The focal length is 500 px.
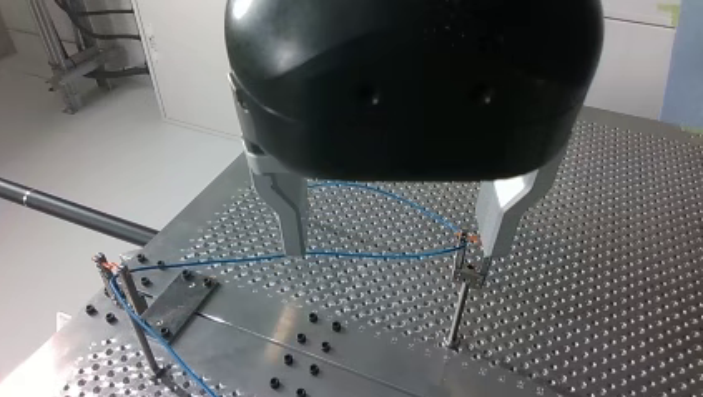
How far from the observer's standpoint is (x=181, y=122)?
2.165 m

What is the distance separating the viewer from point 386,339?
568mm

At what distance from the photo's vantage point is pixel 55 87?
210.5 cm

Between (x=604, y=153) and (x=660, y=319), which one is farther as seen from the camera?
(x=604, y=153)

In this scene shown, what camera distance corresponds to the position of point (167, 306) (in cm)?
59.1

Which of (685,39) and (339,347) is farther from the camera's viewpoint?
(685,39)

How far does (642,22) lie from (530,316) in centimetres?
104.1

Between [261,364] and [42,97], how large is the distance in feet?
7.605

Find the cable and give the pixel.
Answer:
[364, 256]

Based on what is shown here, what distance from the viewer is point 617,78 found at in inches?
53.66

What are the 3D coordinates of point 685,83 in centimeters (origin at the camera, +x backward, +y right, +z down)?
(-118.8, 78.3, -26.9)

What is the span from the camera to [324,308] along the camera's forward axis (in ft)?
1.970

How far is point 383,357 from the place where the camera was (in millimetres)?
549

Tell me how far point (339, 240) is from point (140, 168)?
4.911ft

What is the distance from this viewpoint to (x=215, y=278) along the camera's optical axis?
630 mm

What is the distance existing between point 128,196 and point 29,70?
4.056 ft

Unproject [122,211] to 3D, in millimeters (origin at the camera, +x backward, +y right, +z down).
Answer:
(-1768, -797, 47)

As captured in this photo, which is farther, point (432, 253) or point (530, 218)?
point (530, 218)
